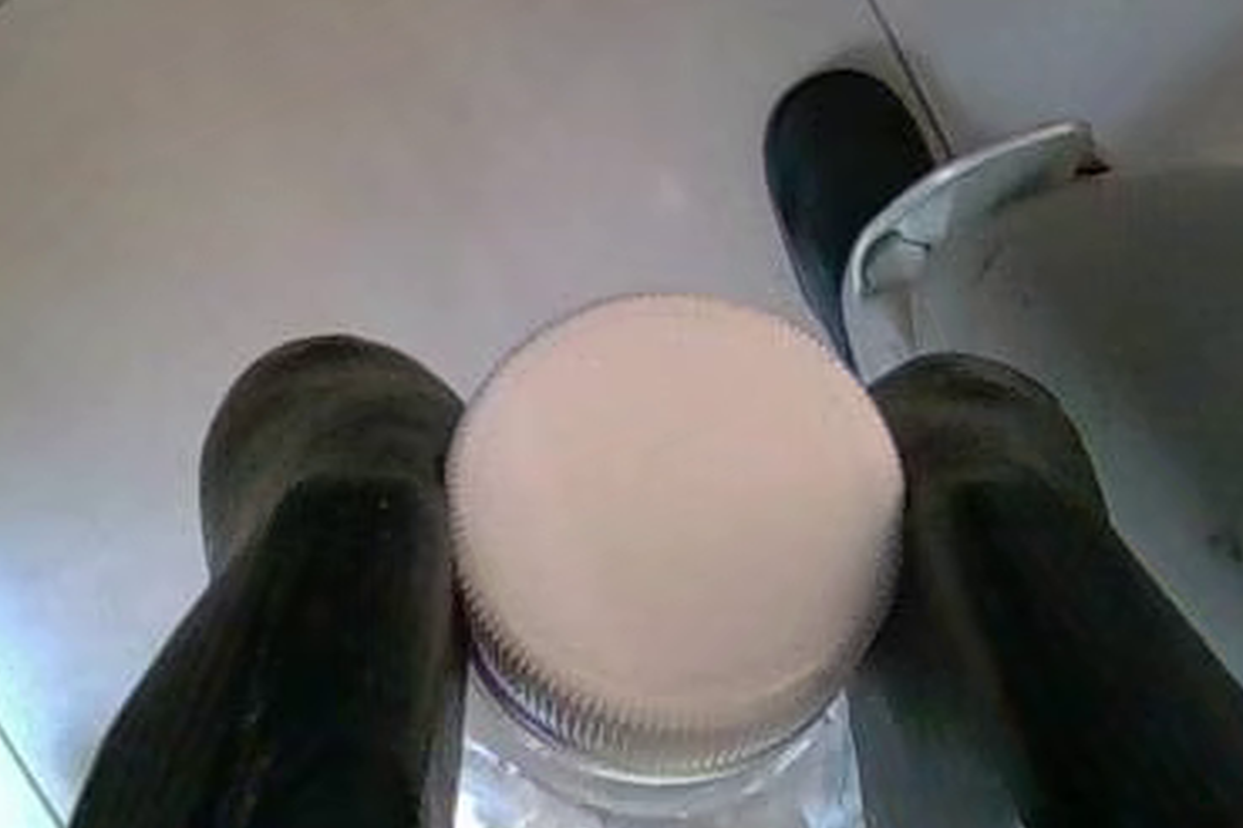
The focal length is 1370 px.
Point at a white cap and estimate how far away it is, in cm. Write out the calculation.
Location: (675, 483)
Edge pixels: (675, 297), (675, 772)
Apparent size = 772 - 297 = 475 px
Physical size: about 2.9 cm
Distance from the camera = focal length * physical size / apparent size = 1370 * 2.9 / 475 = 8.4 cm
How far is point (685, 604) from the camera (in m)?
0.079
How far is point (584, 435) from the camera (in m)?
0.084
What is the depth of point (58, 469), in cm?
68.3
